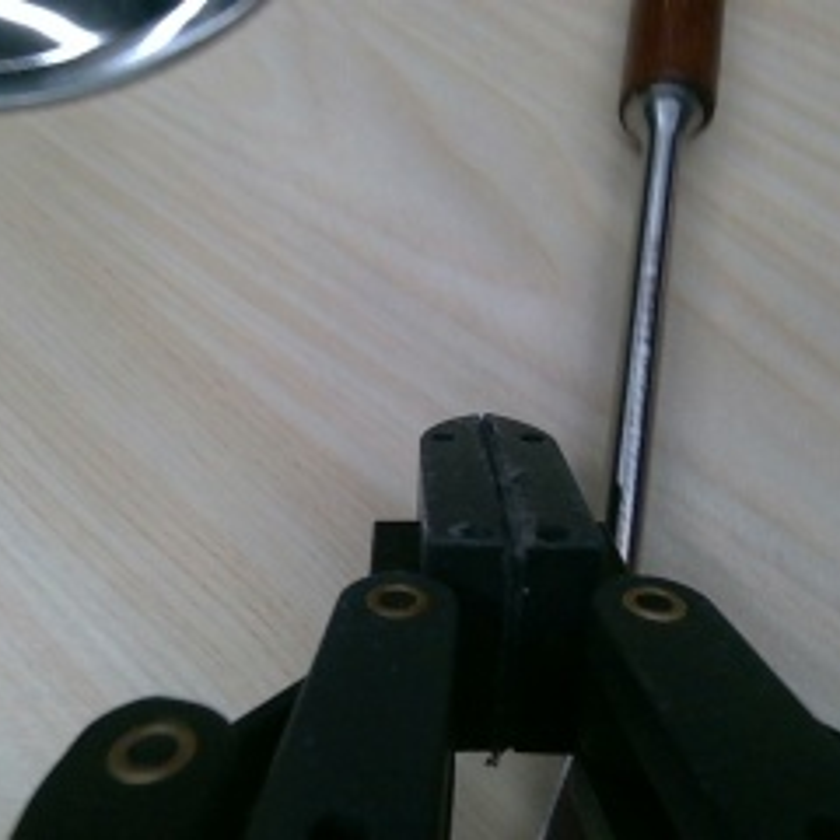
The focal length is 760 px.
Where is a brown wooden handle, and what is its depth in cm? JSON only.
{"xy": [680, 36], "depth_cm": 13.7}
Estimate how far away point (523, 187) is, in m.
0.147
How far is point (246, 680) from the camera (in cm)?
12.1
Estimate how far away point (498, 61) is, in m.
0.156
